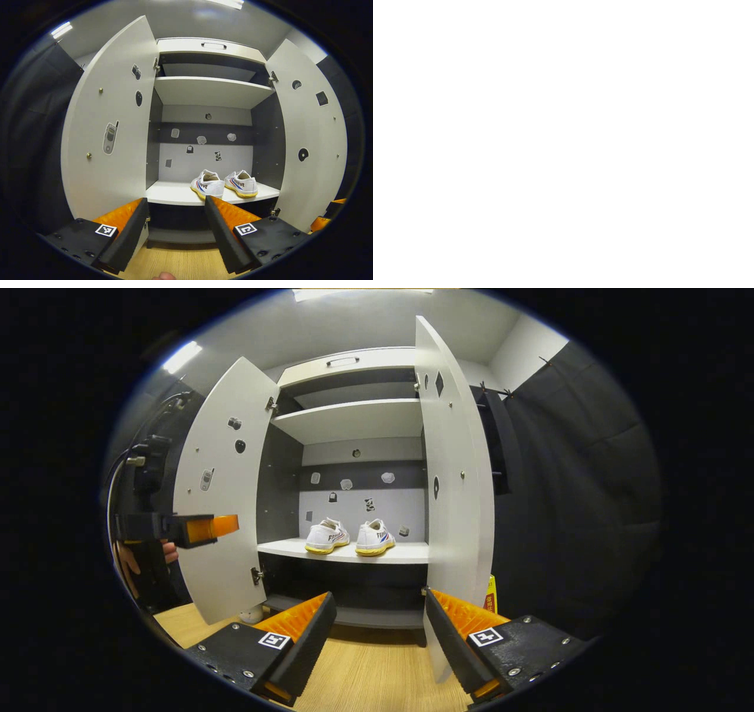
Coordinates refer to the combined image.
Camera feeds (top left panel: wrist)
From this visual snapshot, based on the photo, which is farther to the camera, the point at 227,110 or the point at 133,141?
the point at 227,110

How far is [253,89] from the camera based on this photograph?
1.379 feet

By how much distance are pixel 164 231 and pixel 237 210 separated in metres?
0.476

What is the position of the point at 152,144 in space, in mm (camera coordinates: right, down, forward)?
(-134, 20, 478)

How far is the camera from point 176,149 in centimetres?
60.9

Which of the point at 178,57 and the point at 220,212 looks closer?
the point at 220,212

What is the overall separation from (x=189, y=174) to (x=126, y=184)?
1.396 ft

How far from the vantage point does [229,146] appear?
0.618 m

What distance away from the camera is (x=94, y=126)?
127mm

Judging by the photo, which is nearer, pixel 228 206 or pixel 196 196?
pixel 228 206

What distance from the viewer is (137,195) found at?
0.851ft

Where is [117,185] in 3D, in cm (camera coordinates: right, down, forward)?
(-11.8, 8.9, 17.7)

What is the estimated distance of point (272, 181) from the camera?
0.399 metres

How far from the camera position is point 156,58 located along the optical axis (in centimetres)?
37.4

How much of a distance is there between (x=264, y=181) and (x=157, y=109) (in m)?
0.614

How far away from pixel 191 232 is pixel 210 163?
0.389 metres

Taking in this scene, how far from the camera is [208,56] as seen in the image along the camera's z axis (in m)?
0.430
